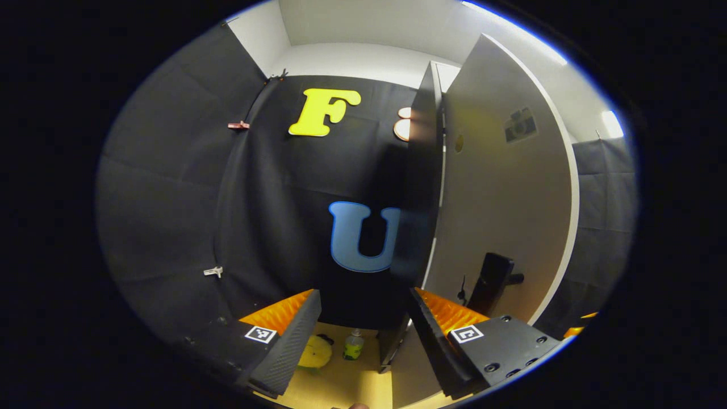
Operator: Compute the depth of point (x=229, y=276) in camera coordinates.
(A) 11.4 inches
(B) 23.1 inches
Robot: (B)
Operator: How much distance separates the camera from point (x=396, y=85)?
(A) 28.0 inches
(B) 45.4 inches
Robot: (A)
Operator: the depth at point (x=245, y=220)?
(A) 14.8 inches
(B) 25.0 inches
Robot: (B)
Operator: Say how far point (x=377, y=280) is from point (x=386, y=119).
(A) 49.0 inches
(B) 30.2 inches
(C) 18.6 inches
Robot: (B)
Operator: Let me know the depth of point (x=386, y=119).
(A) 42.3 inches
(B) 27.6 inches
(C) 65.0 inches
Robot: (B)
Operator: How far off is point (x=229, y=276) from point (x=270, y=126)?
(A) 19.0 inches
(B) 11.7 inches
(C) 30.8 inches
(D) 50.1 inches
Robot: (C)
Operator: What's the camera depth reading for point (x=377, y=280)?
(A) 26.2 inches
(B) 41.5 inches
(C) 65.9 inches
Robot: (A)
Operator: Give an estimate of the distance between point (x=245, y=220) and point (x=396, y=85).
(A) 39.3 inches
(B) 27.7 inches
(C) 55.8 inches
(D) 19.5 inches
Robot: (A)
